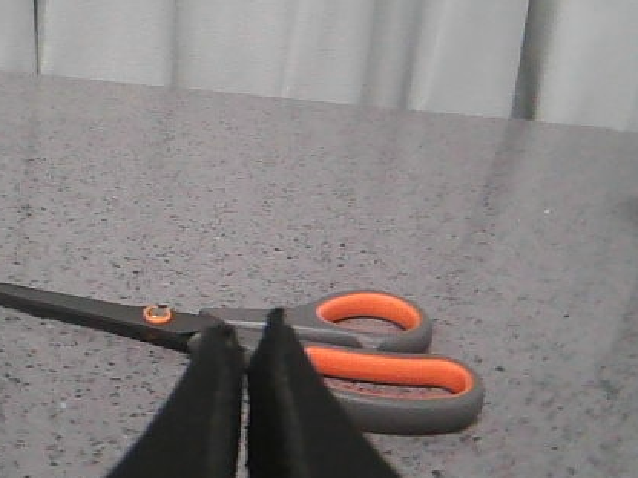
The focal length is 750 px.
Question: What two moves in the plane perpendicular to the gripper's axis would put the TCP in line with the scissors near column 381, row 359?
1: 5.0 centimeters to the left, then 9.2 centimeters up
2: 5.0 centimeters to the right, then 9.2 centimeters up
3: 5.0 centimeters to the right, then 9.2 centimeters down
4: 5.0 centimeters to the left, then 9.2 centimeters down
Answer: 3: 5.0 centimeters to the right, then 9.2 centimeters down

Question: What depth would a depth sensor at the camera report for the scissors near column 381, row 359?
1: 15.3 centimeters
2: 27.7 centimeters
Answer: 2: 27.7 centimeters

